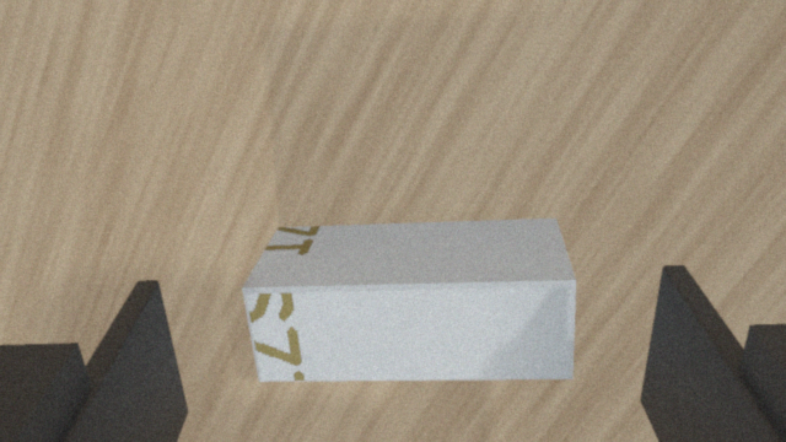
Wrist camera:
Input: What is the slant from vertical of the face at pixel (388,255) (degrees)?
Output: 0°.
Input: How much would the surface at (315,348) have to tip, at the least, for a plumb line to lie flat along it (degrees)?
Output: 90°.
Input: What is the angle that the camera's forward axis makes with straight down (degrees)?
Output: 24°.
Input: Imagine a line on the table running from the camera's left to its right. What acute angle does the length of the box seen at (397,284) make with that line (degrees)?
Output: 4°.
